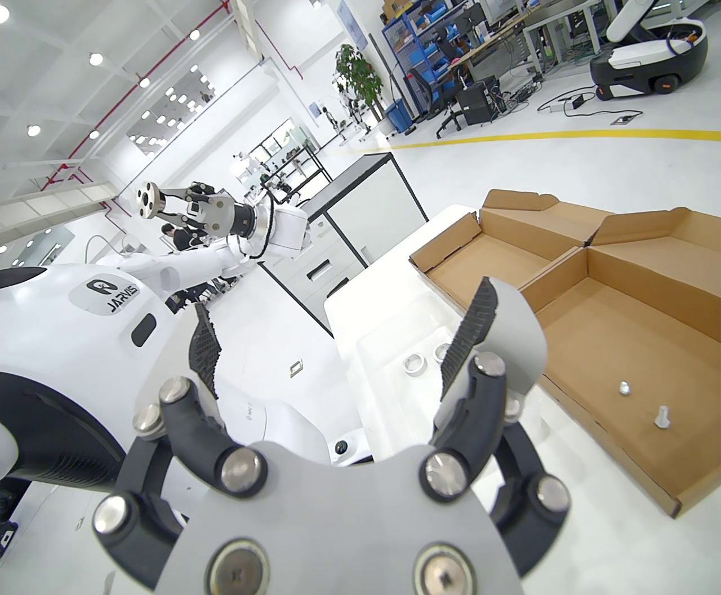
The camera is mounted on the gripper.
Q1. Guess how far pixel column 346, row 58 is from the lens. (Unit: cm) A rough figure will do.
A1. ~405 centimeters

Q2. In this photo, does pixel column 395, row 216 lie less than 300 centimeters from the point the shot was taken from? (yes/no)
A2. yes

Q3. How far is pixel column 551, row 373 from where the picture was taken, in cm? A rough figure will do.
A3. ~40 centimeters

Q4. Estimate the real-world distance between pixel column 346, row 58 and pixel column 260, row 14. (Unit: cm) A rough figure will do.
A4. ~214 centimeters

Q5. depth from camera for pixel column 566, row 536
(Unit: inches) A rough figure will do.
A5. ~11 inches

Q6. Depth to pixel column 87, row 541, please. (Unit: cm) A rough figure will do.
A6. ~195 centimeters

